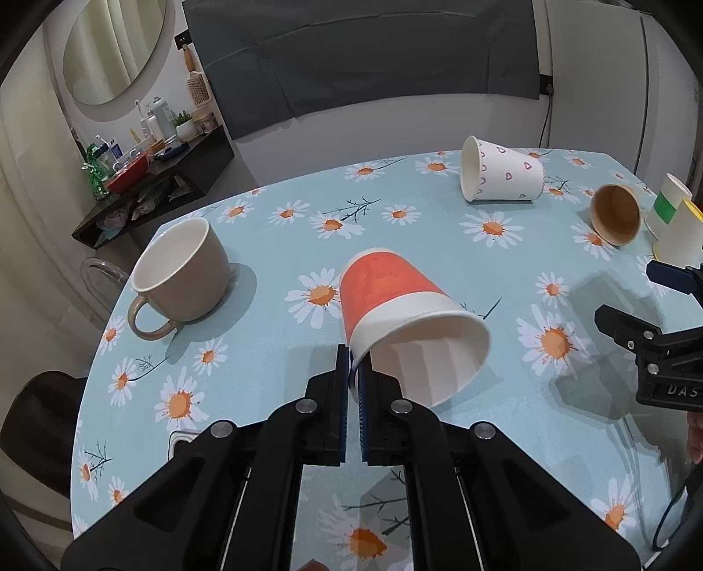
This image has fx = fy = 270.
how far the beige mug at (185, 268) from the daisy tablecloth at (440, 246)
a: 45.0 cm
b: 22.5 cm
b
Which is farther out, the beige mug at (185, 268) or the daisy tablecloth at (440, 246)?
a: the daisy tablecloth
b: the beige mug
a
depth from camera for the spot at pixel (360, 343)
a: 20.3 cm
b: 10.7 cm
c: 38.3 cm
b
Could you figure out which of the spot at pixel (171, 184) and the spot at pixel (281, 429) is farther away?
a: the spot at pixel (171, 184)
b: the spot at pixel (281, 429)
a
